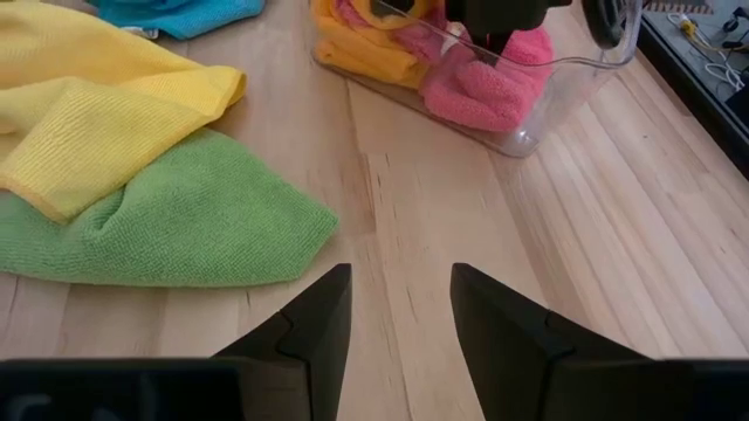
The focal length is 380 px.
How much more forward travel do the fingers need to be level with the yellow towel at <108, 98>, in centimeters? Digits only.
13.1
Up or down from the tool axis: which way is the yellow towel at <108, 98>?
up
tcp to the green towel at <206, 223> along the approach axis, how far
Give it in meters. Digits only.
0.102
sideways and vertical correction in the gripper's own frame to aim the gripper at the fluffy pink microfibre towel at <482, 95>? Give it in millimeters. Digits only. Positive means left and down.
[-77, -38]
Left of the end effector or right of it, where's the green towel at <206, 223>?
left
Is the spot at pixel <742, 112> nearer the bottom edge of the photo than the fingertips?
no
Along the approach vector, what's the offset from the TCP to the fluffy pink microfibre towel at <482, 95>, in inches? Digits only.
8.5
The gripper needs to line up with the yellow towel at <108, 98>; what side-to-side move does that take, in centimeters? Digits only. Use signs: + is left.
+16.2
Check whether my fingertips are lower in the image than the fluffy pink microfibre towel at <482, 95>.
yes
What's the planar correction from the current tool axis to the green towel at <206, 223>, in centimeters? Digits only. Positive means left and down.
[+10.3, +2.5]
